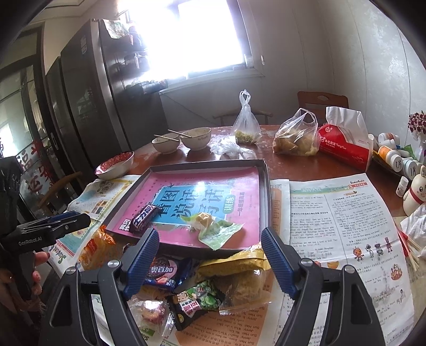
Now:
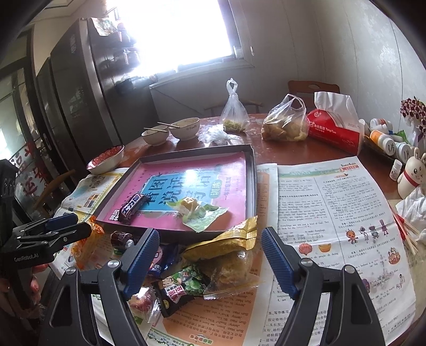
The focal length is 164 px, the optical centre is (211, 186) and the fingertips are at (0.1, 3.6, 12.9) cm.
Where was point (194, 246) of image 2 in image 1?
[210, 263]
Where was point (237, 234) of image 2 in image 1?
[254, 255]
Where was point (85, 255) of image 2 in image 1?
[94, 264]
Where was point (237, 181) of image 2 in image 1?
[250, 197]
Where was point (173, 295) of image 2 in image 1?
[188, 310]
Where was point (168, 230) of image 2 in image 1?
[182, 245]
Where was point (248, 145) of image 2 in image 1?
[261, 160]
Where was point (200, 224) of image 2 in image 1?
[215, 241]
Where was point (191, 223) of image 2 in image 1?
[207, 239]
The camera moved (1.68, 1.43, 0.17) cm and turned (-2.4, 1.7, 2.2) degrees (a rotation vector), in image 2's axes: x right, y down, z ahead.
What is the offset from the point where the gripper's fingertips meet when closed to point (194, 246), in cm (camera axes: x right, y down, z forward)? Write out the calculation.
In image 1: (210, 263)
Lens distortion: too large to triangulate
Depth ≈ 18.0 cm
Right of the camera ≈ -1.9 cm
Down from the camera ≈ 7.0 cm
Offset = (right, down, depth) − fingertips = (-1.9, 7.0, 18.0) − (0.1, 3.6, 12.9) = (-2.0, 3.4, 5.1) cm
Between the fingers? no
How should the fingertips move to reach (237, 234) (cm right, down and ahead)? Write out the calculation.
In image 1: (254, 255)
Lens distortion: too large to triangulate
Depth ≈ 15.3 cm
Right of the camera ≈ 2.5 cm
Down from the camera ≈ 4.7 cm
Offset = (right, down, depth) − fingertips = (2.5, 4.7, 15.3) − (0.1, 3.6, 12.9) = (2.4, 1.1, 2.4) cm
Between the fingers? no
